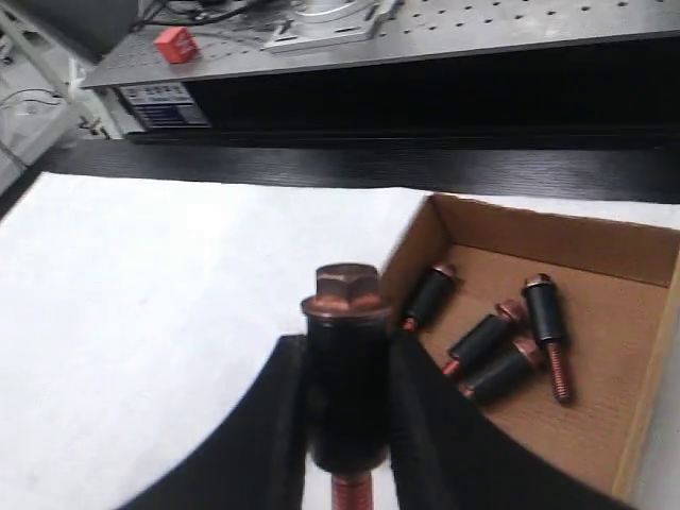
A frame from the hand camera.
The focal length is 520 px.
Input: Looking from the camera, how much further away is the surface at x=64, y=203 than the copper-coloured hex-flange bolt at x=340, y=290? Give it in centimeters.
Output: 48.8 cm.
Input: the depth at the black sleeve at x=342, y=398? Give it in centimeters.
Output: 10.4 cm.
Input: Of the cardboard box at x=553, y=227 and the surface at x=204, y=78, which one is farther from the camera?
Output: The surface at x=204, y=78.
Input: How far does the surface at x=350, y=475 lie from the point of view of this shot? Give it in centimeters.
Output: 10.8 cm.
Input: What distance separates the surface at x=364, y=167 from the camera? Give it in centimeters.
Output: 47.5 cm.
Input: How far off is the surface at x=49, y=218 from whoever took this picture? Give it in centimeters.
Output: 58.4 cm.
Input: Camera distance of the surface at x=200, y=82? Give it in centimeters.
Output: 59.5 cm.
